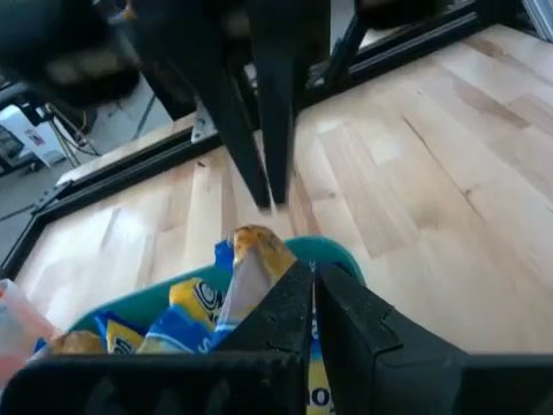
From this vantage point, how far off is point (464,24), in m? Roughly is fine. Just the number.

0.49

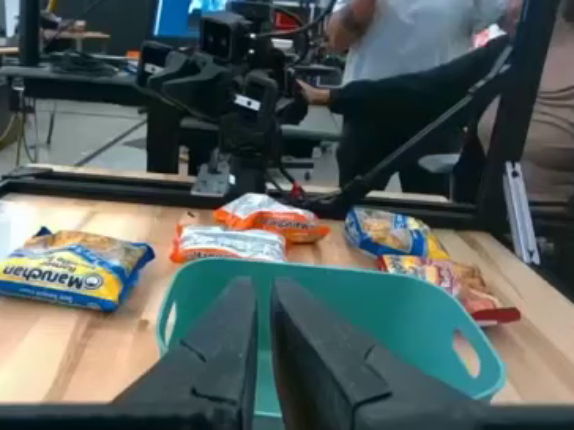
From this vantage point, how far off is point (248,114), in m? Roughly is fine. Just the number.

0.57

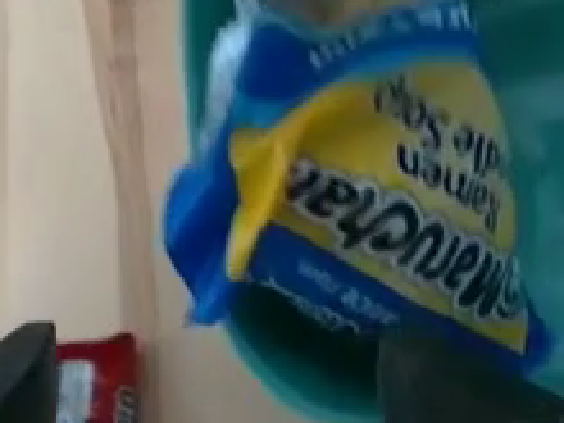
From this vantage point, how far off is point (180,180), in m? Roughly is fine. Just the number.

0.14

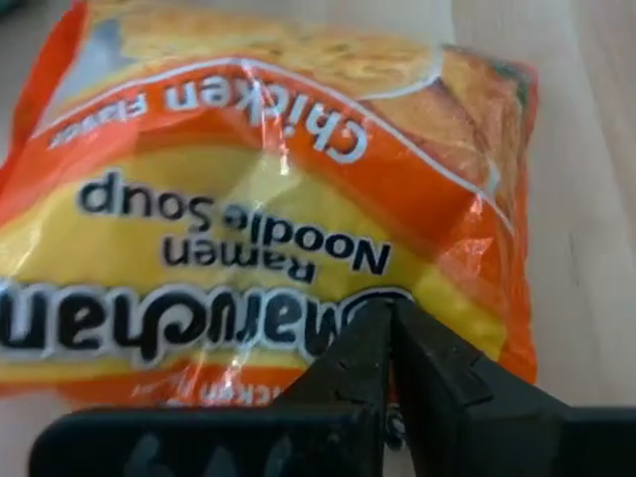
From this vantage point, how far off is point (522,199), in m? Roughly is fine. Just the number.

0.12

